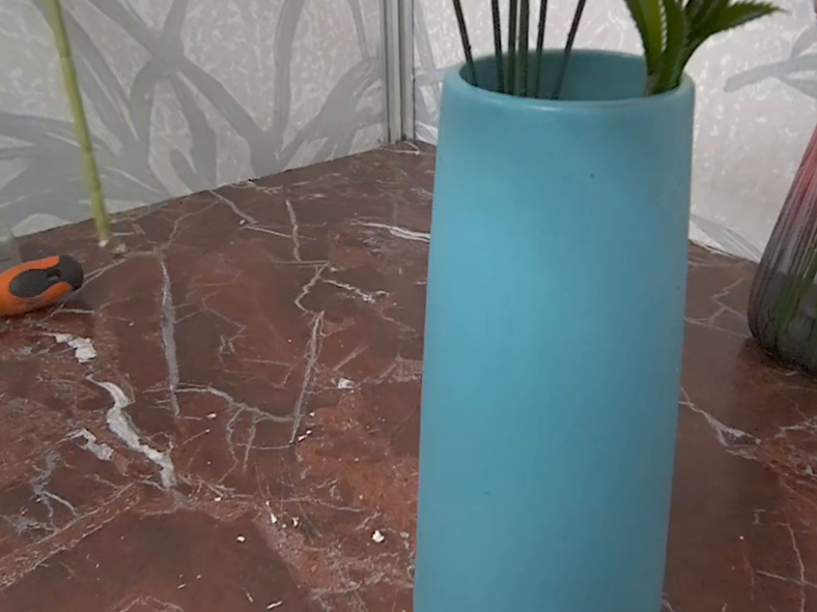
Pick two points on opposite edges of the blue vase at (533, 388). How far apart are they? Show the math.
Physical size ≈ 8.1 cm
Endpoints: (423, 382), (679, 397)
Apparent size = sqrt((679 - 423)^2 + (397 - 382)^2) = 256 px
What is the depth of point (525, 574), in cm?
22.7
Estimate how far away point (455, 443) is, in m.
0.223
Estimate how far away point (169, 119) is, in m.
0.767
